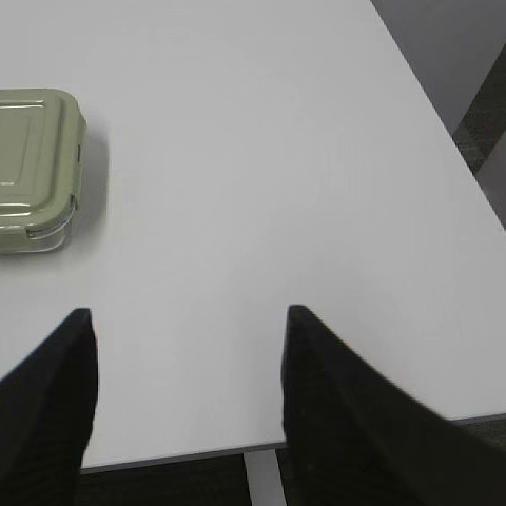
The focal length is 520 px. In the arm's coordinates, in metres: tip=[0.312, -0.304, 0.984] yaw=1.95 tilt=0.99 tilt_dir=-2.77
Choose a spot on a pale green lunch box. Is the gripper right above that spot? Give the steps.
Pale green lunch box: at (1, 194)
Going straight down, the gripper lands at: (181, 477)
Error right in the picture: about -0.119 m
Error up in the picture: about 0.167 m
Picture right, in the arm's axes = (cos(yaw), sin(yaw)) = (cos(1.95), sin(1.95)) = (-0.370, 0.929)
Picture up, in the arm's axes = (-sin(yaw), cos(yaw)) = (-0.929, -0.370)
Move = error right * picture right + error up * picture up = -0.119 * (-0.370, 0.929) + 0.167 * (-0.929, -0.370) = (-0.111, -0.172) m
Goal = tip + move = (0.312, -0.304) + (-0.111, -0.172) = (0.201, -0.476) m
Length of the move = sqrt((-0.111)^2 + (-0.172)^2) = 0.205 m
Lined up (within 0.02 m)? 0.205 >= 0.02, so no
